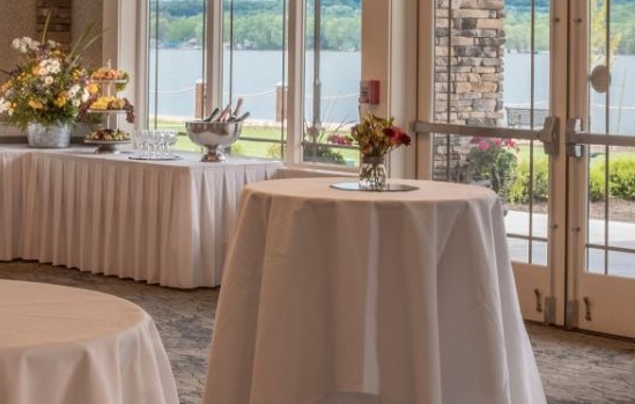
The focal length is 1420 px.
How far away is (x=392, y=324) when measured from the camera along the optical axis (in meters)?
3.93

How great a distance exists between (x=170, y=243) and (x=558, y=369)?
296 cm

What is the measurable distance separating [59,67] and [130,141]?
71 cm

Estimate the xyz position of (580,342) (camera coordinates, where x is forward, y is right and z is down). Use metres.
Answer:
(7.16, 1.33, 0.71)

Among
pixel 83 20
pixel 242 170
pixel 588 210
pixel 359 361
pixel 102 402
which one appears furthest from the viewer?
pixel 83 20

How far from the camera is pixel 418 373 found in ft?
12.7

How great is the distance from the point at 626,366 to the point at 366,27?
2.78m

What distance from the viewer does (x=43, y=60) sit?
9.66 meters

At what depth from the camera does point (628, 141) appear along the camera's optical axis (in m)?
7.19

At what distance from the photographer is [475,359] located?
399 cm

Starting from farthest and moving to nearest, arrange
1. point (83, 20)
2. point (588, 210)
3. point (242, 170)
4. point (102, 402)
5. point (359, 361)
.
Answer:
point (83, 20) → point (242, 170) → point (588, 210) → point (359, 361) → point (102, 402)

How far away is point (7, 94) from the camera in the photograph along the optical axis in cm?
984

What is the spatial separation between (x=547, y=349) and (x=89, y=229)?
11.5ft

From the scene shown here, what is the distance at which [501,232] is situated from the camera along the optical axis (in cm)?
413

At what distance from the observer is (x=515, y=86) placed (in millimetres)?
7755

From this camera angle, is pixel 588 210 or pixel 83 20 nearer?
pixel 588 210

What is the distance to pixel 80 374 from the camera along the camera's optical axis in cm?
262

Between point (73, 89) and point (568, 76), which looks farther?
point (73, 89)

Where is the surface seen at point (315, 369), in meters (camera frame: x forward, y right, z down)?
(4.00, -0.01, 0.47)

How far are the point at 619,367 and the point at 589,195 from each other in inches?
46.9

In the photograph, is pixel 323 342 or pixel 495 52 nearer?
pixel 323 342

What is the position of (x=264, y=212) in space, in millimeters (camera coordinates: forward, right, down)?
(4144, -154, 30)

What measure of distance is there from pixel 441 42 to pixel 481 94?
45cm
